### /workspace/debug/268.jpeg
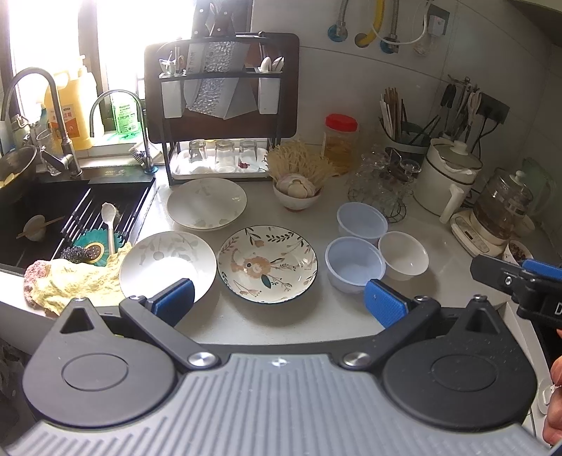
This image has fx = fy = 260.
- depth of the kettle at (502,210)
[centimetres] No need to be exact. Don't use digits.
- Fifty-one centimetres.
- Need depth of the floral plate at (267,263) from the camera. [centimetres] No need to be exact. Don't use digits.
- Fifty centimetres.
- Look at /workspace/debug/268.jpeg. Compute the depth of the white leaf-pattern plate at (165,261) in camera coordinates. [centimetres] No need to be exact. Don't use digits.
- Forty-eight centimetres.
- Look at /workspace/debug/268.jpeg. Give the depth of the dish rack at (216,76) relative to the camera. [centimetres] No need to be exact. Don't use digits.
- Fifty centimetres.
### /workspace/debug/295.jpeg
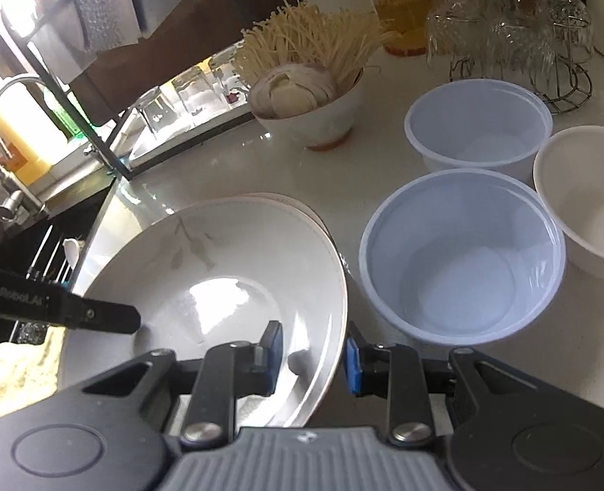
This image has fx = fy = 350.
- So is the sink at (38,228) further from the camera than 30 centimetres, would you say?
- Yes.
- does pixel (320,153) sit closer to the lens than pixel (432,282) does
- No.
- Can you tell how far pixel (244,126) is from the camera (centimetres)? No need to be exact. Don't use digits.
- Forty-five centimetres.
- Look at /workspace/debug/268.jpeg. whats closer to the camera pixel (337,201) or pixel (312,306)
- Pixel (312,306).
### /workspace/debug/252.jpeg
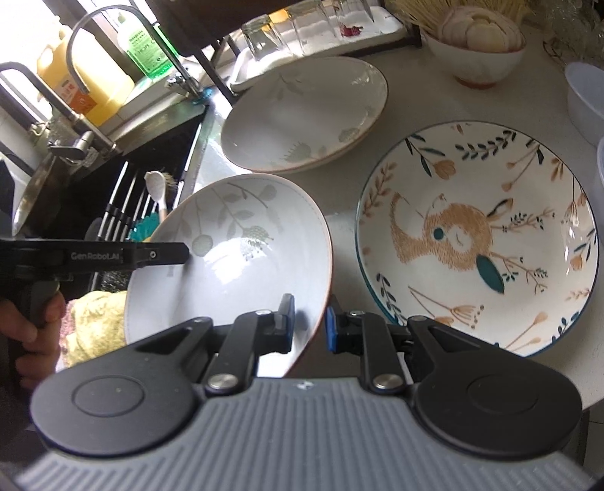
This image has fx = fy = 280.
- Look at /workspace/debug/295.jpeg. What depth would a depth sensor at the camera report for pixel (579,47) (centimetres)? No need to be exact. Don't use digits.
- Thirty centimetres.
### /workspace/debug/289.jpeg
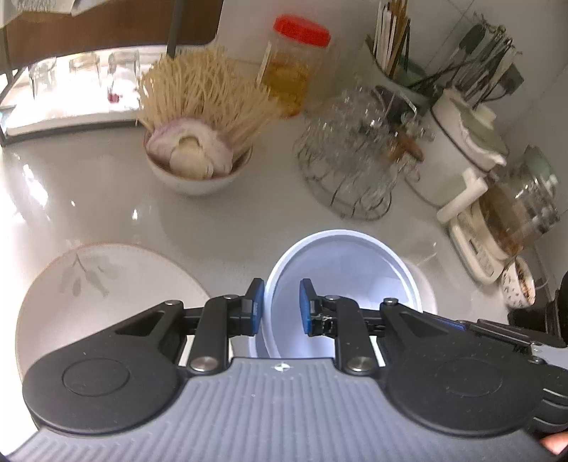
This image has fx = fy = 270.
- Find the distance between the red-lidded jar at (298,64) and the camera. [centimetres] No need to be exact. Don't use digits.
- Thirty-seven centimetres.
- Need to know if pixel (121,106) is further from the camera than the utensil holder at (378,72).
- No.
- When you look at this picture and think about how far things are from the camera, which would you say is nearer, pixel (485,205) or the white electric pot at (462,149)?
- The white electric pot at (462,149).
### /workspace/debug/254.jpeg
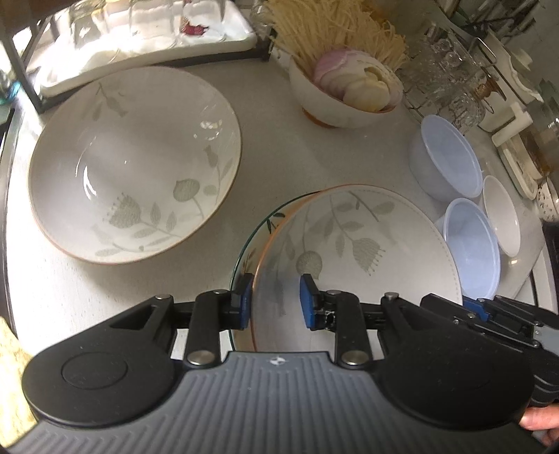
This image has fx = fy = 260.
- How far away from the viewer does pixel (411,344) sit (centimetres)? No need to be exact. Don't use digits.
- Six centimetres.
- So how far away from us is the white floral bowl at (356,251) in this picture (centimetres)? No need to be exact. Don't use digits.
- Nineteen centimetres.
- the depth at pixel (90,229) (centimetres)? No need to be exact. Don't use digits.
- Seventeen centimetres.
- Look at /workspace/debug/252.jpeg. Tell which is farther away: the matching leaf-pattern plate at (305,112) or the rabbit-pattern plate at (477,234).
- The matching leaf-pattern plate.
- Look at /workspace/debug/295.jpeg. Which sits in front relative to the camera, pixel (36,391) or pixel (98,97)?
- Pixel (36,391).
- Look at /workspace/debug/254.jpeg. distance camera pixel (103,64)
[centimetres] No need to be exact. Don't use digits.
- Twenty-one centimetres.
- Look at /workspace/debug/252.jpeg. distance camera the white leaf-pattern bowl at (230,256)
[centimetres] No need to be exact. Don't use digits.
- Twenty centimetres.
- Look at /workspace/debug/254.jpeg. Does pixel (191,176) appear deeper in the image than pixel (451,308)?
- Yes.
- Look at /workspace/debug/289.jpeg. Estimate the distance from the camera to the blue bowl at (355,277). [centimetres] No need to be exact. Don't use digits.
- Twenty centimetres.
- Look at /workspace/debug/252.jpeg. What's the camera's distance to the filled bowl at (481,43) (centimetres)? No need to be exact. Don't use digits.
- Sixteen centimetres.
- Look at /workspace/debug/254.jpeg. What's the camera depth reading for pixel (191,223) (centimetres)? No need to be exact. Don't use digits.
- Eighteen centimetres.
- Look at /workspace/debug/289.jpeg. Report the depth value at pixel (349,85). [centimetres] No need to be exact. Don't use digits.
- Forty-two centimetres.
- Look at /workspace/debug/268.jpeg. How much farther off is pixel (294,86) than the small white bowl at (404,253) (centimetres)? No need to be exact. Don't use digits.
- Ten centimetres.
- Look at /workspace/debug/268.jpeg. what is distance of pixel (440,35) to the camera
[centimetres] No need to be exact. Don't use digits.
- Fifty-five centimetres.
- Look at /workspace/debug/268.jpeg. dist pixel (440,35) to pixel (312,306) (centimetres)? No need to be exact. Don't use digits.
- Eighty-six centimetres.
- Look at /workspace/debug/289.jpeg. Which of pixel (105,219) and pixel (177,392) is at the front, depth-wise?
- Pixel (177,392).
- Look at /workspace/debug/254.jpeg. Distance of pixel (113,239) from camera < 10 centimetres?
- No.
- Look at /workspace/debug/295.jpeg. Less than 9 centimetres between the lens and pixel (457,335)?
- No.
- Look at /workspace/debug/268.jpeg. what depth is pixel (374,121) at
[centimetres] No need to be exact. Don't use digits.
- Seventy-five centimetres.
